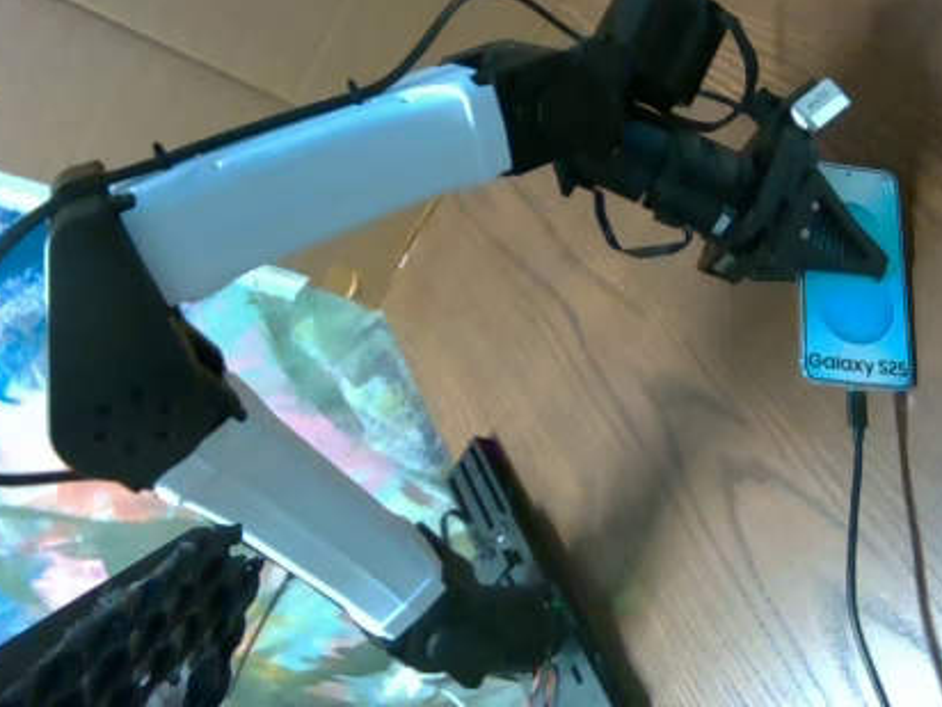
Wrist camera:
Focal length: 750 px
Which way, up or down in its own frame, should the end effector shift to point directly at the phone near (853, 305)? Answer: Down.
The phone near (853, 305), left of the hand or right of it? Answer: Right!
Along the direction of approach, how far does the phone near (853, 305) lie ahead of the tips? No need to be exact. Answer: Approximately 13 inches.
